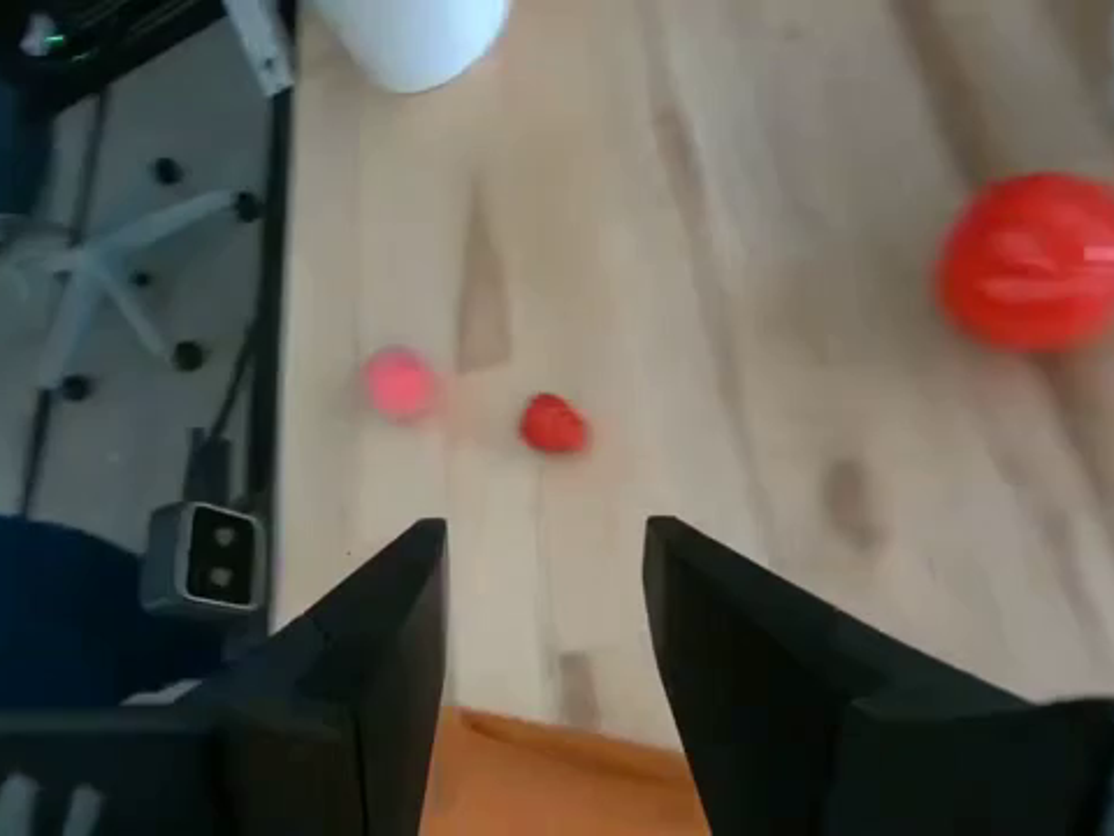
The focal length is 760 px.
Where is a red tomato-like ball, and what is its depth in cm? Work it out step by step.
Location: (1045, 258)
Opposite edges: (1045, 175), (1045, 349)
Span in the image = 349 − 175 = 174 px
Actual span ≈ 5.2 cm
Depth = focal length × actual span / span in the image = 760 × 5.2 / 174 = 22.7 cm
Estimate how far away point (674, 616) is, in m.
0.09
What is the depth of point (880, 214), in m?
0.29
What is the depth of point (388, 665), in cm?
6.6
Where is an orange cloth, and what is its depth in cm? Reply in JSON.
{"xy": [525, 779], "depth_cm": 26.5}
